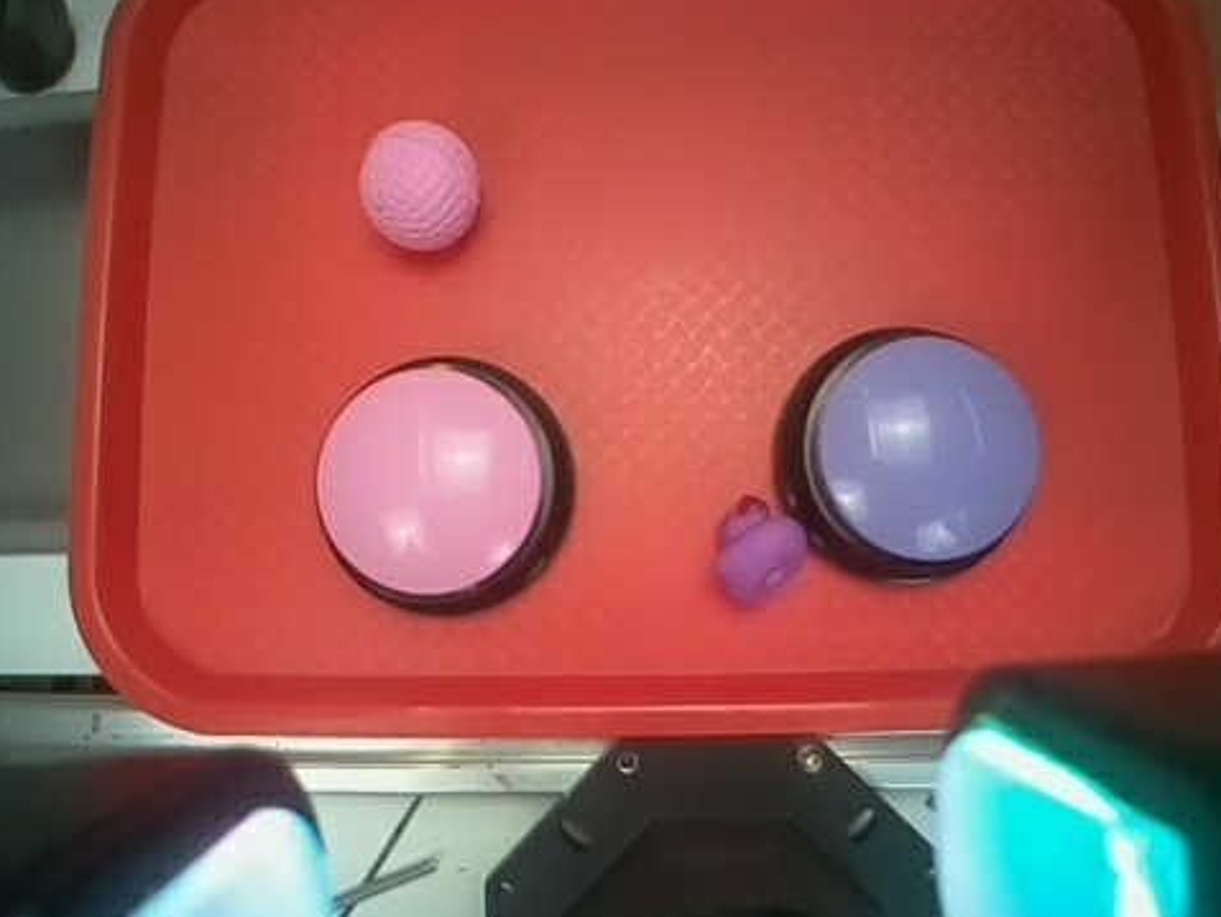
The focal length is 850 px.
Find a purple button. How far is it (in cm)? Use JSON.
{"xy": [920, 438], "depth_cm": 26.3}
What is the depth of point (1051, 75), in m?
0.31
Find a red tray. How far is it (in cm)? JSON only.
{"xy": [637, 52], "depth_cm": 31.2}
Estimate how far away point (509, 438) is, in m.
0.26
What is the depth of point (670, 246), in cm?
30.5
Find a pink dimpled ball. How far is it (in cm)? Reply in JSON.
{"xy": [422, 185], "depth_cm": 27.1}
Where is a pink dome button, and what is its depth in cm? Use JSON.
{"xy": [432, 478], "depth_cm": 25.7}
